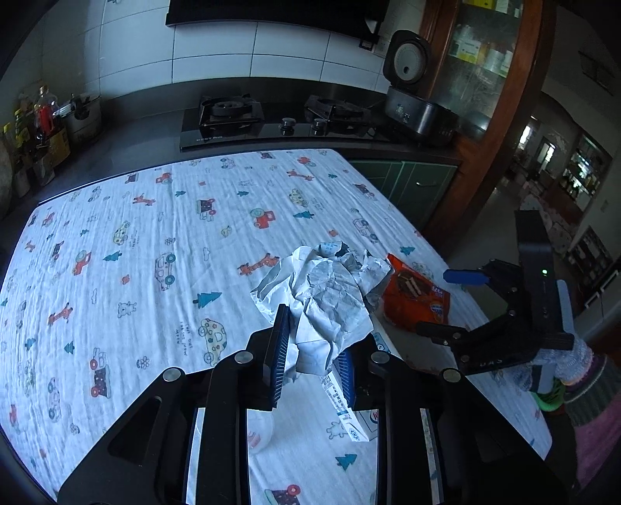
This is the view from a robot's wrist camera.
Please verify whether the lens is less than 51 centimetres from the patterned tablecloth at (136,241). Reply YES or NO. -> YES
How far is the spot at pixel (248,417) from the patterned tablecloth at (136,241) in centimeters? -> 26.4
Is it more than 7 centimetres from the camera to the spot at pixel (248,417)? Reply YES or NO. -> YES
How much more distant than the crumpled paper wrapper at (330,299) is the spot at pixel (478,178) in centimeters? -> 78.4
